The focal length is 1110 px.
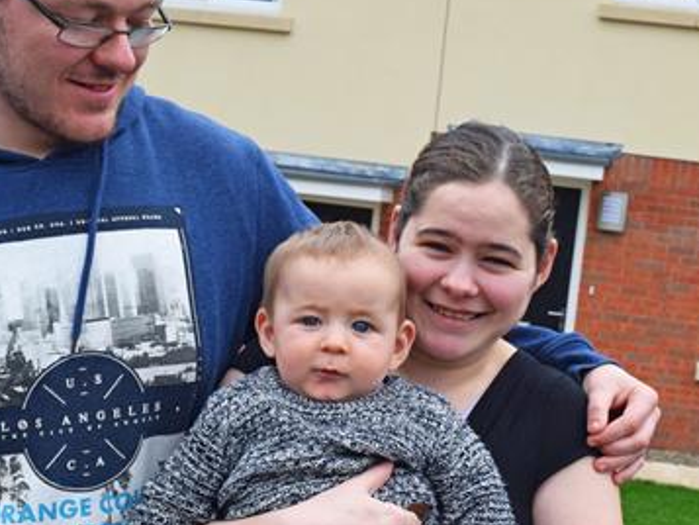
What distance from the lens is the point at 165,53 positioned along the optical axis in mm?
11291

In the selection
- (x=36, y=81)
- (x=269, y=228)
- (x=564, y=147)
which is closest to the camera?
(x=36, y=81)

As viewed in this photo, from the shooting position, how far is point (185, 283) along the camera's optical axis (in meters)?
1.91

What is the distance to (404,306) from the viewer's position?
6.26 ft

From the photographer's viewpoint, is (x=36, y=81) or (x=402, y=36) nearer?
(x=36, y=81)

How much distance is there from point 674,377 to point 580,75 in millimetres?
3003

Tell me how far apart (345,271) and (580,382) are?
1.80 feet

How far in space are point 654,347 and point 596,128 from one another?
2162mm

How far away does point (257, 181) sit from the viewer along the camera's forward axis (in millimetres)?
2080

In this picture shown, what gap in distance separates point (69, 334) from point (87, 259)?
0.40 feet

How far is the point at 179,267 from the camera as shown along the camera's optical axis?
191 centimetres

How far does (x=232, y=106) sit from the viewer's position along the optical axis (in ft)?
36.8

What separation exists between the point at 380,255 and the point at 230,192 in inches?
12.7

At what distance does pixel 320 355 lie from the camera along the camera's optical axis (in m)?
1.84

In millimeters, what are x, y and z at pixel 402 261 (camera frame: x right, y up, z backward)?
(92, 1, -1914)

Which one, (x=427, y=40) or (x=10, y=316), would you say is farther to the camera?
(x=427, y=40)

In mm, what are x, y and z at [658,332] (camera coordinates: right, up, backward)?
(2909, -655, -10179)

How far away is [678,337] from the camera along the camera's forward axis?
33.4ft

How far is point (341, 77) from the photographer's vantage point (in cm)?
1092

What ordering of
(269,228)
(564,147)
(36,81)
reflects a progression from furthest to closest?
1. (564,147)
2. (269,228)
3. (36,81)

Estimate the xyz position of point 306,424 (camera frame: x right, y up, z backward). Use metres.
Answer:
(-0.07, -0.27, -1.83)

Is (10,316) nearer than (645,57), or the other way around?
(10,316)

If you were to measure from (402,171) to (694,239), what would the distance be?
9.44 ft
